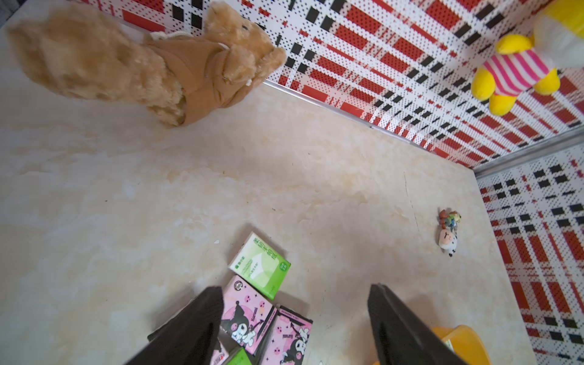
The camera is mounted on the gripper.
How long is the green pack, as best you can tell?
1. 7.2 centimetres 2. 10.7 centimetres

1

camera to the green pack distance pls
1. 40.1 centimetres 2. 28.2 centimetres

2

